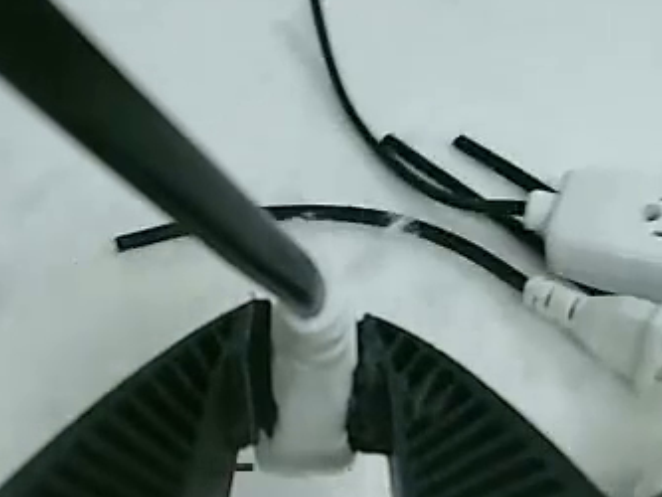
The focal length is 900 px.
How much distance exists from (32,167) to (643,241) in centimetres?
19.4

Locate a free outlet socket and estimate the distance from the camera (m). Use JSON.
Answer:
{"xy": [651, 231], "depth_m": 0.232}

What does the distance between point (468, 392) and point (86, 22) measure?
280 mm

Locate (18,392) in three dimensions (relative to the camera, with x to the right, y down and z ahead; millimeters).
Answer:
(-85, 39, 248)

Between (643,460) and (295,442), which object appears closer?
(295,442)

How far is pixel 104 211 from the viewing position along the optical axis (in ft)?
0.939

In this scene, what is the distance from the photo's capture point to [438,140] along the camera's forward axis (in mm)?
292

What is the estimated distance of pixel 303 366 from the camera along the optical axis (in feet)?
0.400

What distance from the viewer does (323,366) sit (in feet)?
0.400

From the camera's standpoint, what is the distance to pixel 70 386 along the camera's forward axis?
0.813 feet

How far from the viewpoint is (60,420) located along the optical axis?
0.242 meters

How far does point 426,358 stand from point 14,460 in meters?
0.155

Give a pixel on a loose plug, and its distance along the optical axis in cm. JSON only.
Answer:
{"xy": [615, 327], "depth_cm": 22.7}

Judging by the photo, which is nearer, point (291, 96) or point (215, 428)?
point (215, 428)

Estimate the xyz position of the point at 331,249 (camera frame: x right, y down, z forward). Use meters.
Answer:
(0.000, 0.000, 0.267)

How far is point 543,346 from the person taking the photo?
242mm

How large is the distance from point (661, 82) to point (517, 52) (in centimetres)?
4.8

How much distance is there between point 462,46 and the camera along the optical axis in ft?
1.045

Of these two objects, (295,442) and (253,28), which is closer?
(295,442)
